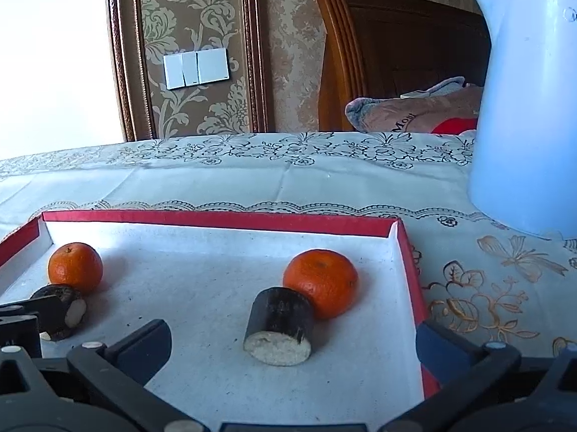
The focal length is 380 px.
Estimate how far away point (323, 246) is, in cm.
26.3
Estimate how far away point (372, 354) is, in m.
0.19
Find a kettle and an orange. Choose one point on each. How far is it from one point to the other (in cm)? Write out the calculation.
Kettle: pixel (545, 148), depth ≈ 26.2 cm
Orange: pixel (323, 275), depth ≈ 20.5 cm
Gap in the image plane ≈ 22.1 cm
Depth gap = 26.2 - 20.5 = 5.7 cm
Straight-line distance = sqrt(gap in the image plane^2 + depth gap^2) = sqrt(22.1^2 + 5.7^2) = 22.8 cm
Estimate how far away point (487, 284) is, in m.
0.23
